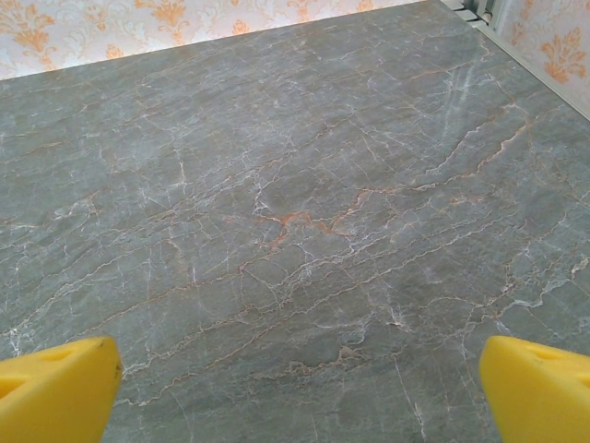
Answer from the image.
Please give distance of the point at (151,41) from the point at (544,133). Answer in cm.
roughly 38.0cm
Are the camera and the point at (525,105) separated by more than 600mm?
no
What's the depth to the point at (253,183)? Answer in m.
roughly 0.233m
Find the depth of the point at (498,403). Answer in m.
roughly 0.087m
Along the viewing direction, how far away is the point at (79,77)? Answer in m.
roughly 0.353m
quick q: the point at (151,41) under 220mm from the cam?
no
